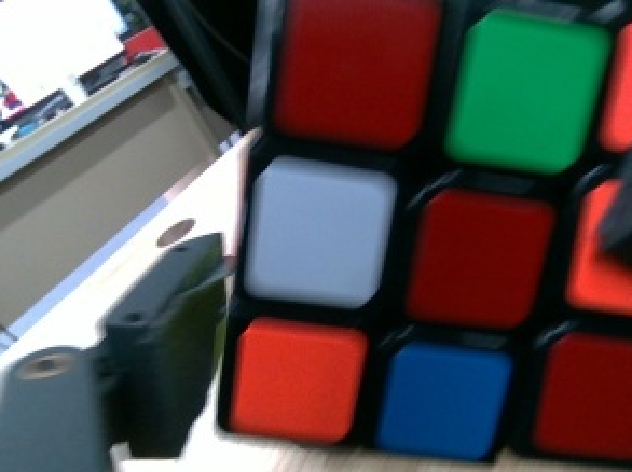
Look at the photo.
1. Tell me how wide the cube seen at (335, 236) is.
0.024 metres
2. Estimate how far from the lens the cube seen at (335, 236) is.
0.081 metres
